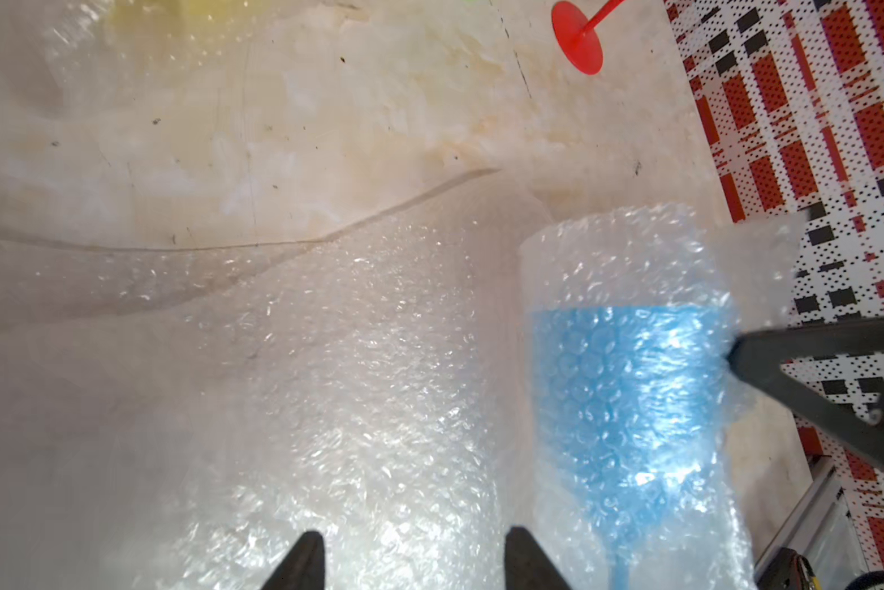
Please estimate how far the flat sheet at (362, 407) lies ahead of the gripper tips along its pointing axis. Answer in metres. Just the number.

0.102

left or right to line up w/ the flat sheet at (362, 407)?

left

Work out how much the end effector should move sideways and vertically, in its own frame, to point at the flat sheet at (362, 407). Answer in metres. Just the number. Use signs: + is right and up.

[-0.027, -0.036]

